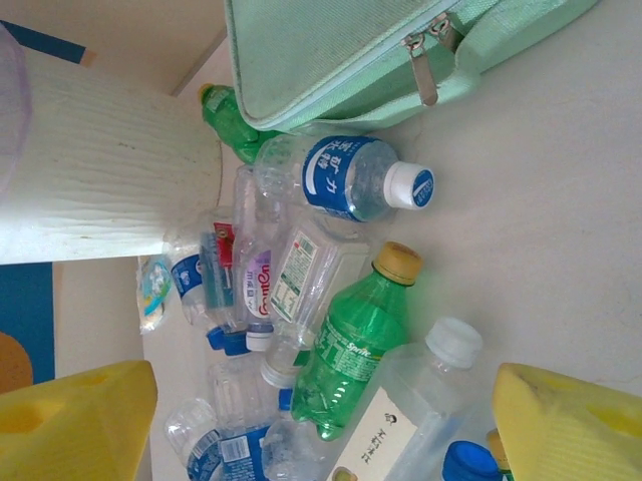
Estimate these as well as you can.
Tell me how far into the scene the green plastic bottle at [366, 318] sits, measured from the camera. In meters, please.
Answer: Maybe 0.266 m.
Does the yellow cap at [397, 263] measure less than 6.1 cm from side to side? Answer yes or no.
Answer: Yes.
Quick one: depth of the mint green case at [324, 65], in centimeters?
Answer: Around 24.7 cm.
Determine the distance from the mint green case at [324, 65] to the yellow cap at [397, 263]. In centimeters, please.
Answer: Looks like 13.4 cm.
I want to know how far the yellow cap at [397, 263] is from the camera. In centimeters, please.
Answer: The depth is 26.0 cm.
